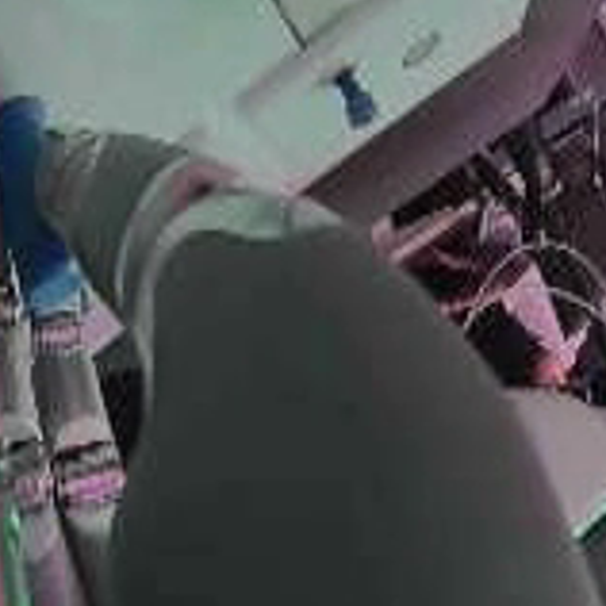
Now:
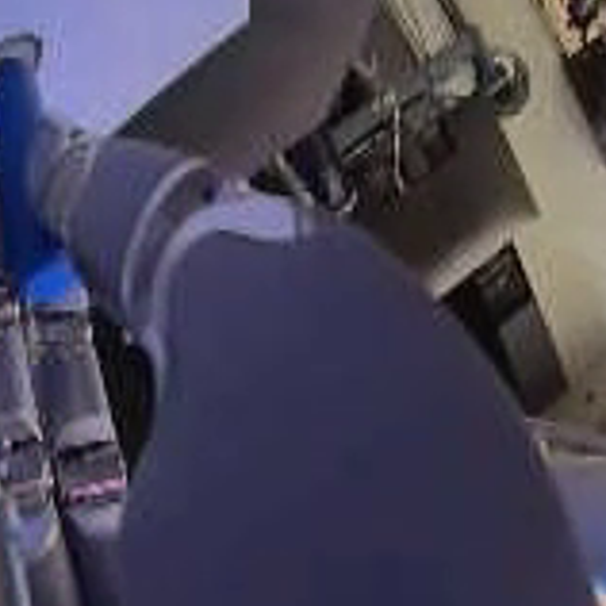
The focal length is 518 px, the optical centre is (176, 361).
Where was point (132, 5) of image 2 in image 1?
[472, 23]
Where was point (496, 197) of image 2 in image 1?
out of view
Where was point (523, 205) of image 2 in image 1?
out of view
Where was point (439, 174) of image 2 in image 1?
out of view
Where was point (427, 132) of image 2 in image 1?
out of view
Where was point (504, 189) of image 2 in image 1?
out of view
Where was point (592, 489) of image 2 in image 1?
out of view
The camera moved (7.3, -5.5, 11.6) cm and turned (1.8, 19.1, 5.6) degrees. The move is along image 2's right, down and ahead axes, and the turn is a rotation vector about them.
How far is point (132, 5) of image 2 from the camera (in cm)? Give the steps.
Match in image 1: (472, 23)
Lens distortion: too large to triangulate
Depth ≈ 14.9 cm
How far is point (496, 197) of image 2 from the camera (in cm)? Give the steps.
Match in image 1: out of view, so can't triangulate
Depth ≈ 126.6 cm
